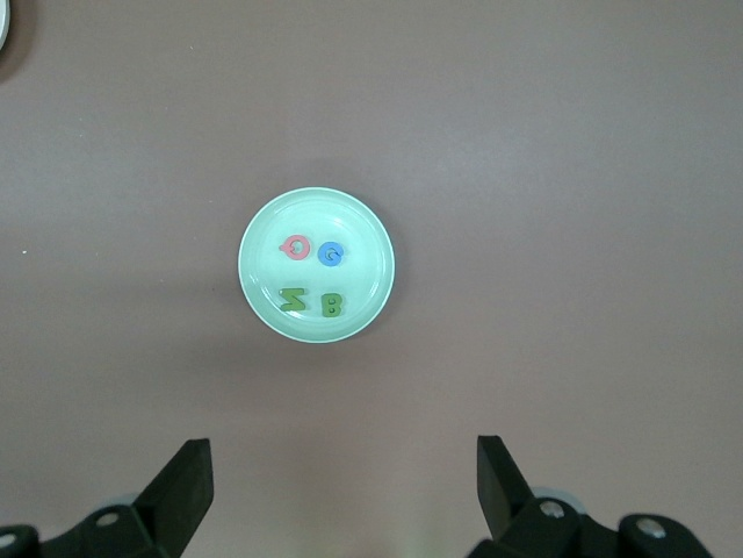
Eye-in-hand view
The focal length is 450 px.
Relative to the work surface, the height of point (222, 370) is 0.0 cm.
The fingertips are 43.6 cm off the work surface.
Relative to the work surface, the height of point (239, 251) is 2.8 cm.
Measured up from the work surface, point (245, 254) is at 2.3 cm.
